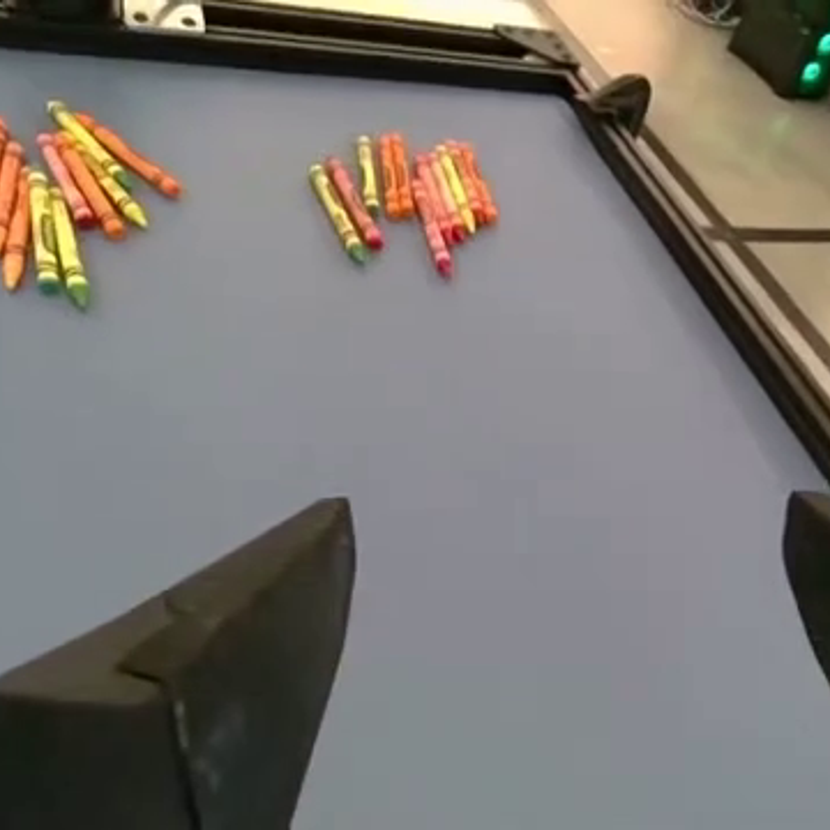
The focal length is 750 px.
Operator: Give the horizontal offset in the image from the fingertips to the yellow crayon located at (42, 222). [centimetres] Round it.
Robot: 23cm left
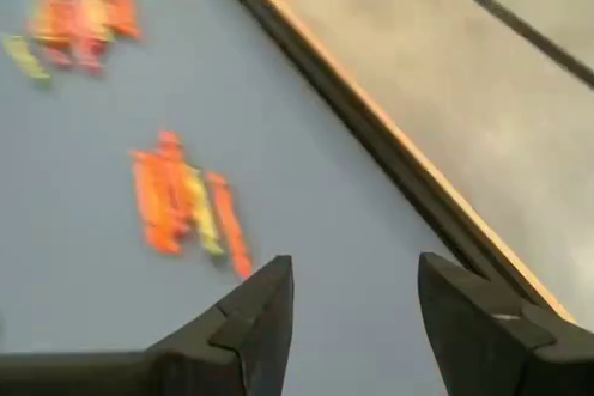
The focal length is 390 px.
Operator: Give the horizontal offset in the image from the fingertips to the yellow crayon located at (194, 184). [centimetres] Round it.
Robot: 11cm left
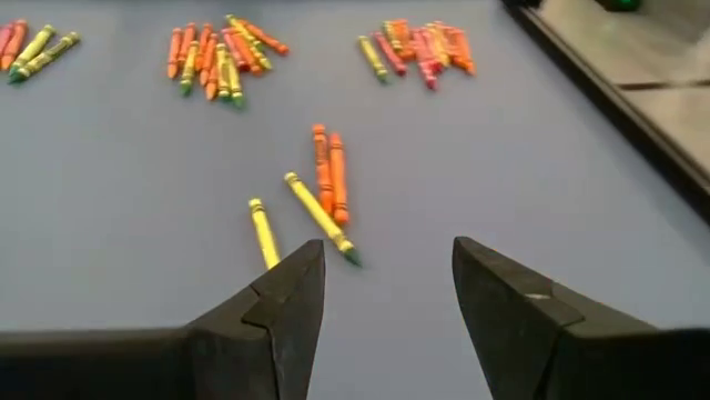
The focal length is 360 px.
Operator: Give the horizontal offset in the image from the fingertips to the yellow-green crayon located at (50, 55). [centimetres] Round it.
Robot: 30cm left
